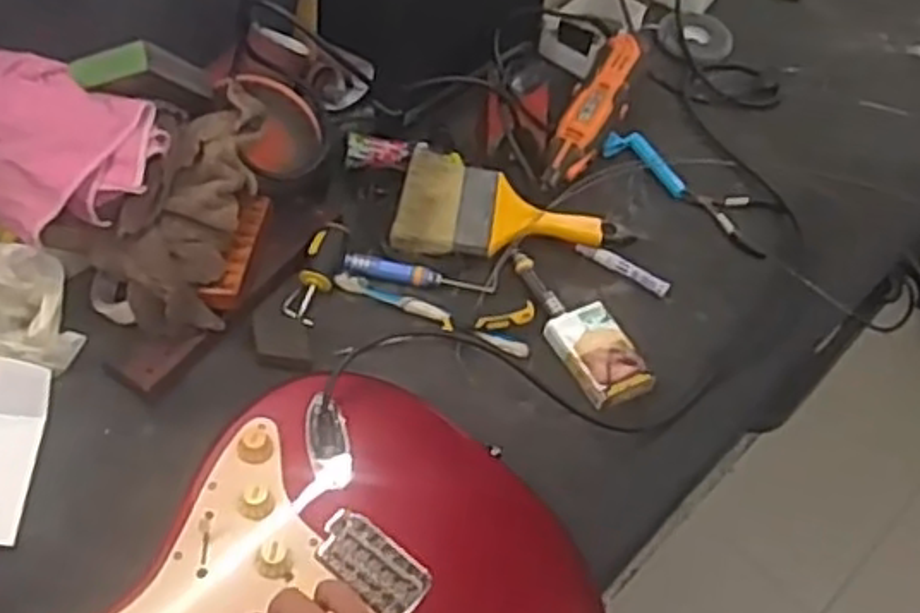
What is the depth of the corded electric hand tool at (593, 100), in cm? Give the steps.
Opposite edges: (635, 34), (549, 187)
Actual span across the view: about 18.1 cm
Span in the image = sqrt((635 - 549)^2 + (187 - 34)^2) = 176 px
Focal length: about 960 px
Depth = focal length * actual span / span in the image = 960 * 18.1 / 176 = 98.7 cm
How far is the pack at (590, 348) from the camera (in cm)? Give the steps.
Opposite edges: (562, 311), (627, 400)
Actual span across the view: about 9.5 cm
Span in the image = sqrt((627 - 562)^2 + (400 - 311)^2) = 110 px
Depth = focal length * actual span / span in the image = 960 * 9.5 / 110 = 82.9 cm
